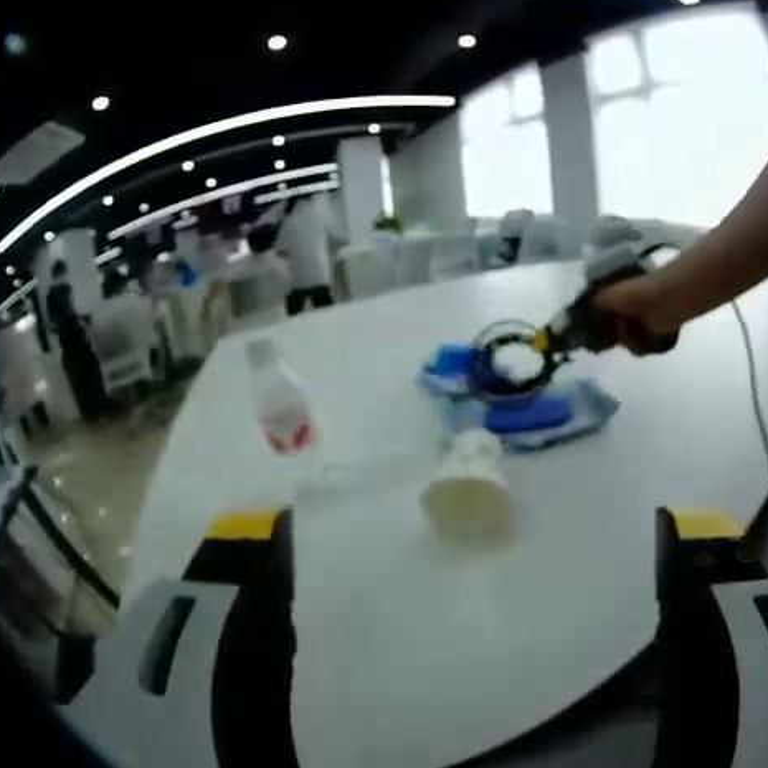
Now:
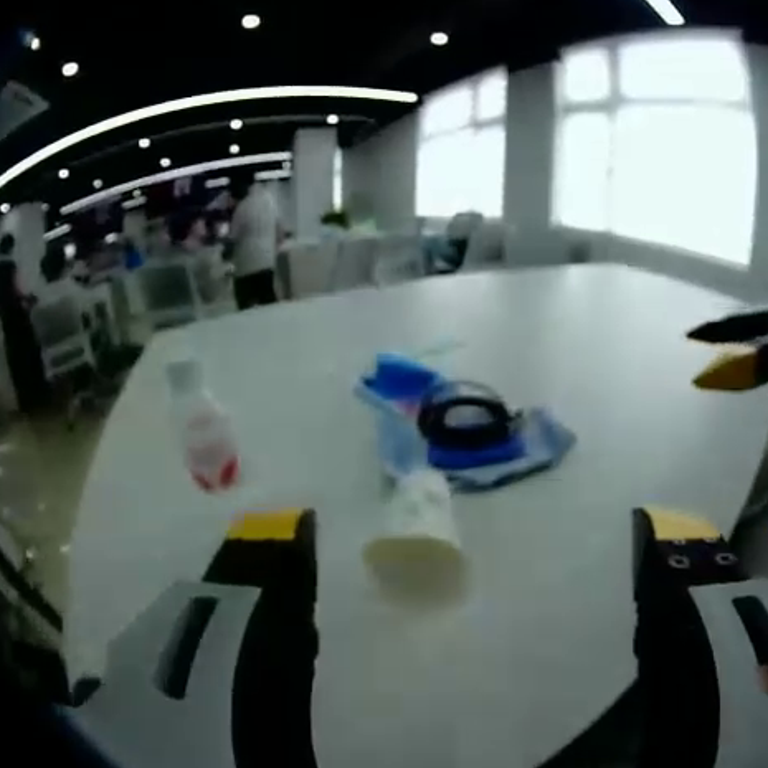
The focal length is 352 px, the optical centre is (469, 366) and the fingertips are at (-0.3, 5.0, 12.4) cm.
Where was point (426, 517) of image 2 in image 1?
[478, 463]
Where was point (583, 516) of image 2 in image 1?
[622, 478]
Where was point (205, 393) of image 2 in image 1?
[281, 365]
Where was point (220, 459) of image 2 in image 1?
[293, 424]
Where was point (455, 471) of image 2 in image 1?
[507, 435]
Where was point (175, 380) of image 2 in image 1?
[253, 357]
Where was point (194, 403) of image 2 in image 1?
[271, 375]
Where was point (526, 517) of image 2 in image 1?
[570, 474]
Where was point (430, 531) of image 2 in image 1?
[481, 473]
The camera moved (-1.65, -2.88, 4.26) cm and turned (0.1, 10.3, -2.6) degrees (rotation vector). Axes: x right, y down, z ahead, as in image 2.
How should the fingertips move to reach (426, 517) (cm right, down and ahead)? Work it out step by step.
Match in image 1: (478, 463)
Lens distortion: too large to triangulate
Depth: about 23.8 cm
Right of the camera: about -3.1 cm
Down from the camera: about 11.0 cm
From the fingertips = (right, down, depth) - fingertips = (-3.1, 11.0, 23.8) - (-0.3, 5.0, 12.4) = (-2.8, 6.0, 11.4) cm
Would closing now pinch that exact spot? no
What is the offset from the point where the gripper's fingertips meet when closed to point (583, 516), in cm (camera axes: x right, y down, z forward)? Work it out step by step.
Match in image 1: (622, 478)
Lens distortion: too large to triangulate
Depth: about 31.2 cm
Right of the camera: about 11.3 cm
Down from the camera: about 14.8 cm
From the fingertips = (right, down, depth) - fingertips = (11.3, 14.8, 31.2) - (-0.3, 5.0, 12.4) = (11.6, 9.8, 18.8) cm
Would closing now pinch that exact spot? no
